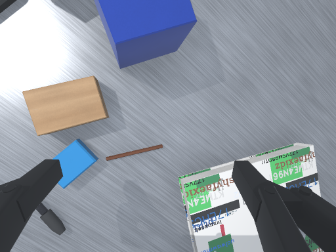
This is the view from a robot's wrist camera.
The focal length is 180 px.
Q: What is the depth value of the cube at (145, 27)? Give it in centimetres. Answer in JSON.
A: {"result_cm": 10.8}
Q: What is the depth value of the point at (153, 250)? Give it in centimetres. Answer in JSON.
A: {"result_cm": 17.0}
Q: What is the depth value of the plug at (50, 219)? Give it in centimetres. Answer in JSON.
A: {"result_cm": 14.3}
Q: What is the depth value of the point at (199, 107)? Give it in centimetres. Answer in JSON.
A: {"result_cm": 17.4}
